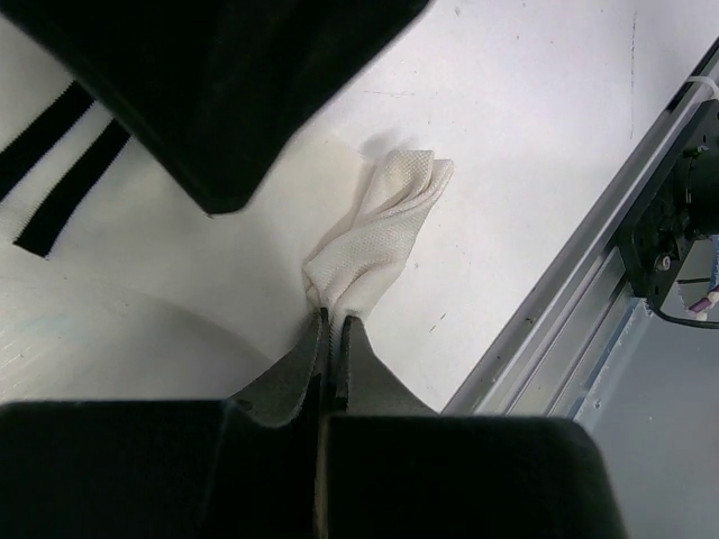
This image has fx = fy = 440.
[request] Compare the depth of pixel (164, 350) and pixel (443, 401). Which is farther?
[reply] pixel (443, 401)
[request] need distance pixel (501, 139) to pixel (594, 405)
[reply] 170 mm
[request] Which lies at a shorter distance from the camera: pixel (438, 339) or pixel (374, 226)?
[reply] pixel (374, 226)
